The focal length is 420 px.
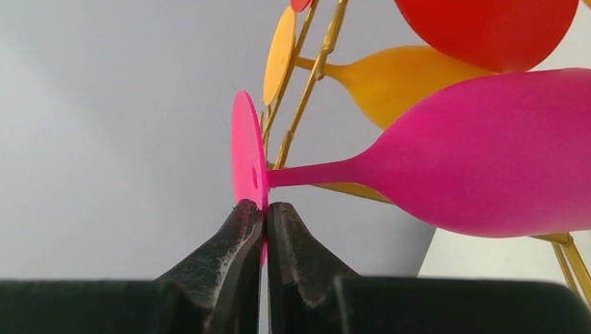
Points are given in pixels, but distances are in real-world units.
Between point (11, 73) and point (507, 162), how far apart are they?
28.08 inches

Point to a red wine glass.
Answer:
(485, 5)

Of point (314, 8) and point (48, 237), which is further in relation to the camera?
point (48, 237)

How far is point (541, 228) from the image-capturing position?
17.6 cm

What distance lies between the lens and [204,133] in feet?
2.208

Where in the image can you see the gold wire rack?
[333, 28]

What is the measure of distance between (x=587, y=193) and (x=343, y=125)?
0.537 meters

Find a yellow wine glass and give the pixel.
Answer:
(397, 80)

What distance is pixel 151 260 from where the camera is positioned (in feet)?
2.379

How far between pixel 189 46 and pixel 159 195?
0.824 ft

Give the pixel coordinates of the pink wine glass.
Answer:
[504,153]

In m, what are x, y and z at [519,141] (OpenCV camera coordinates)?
(0.084, -0.010, 0.161)

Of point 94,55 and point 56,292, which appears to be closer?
point 56,292

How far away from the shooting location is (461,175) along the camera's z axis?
164mm

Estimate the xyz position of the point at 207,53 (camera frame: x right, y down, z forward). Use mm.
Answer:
(-138, -177, 639)

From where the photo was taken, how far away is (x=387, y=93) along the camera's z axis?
1.046 feet

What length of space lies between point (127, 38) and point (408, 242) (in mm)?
589

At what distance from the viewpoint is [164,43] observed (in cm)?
62.9

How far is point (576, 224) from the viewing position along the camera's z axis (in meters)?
0.178

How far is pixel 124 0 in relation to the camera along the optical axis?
0.606 metres

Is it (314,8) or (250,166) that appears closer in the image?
(250,166)
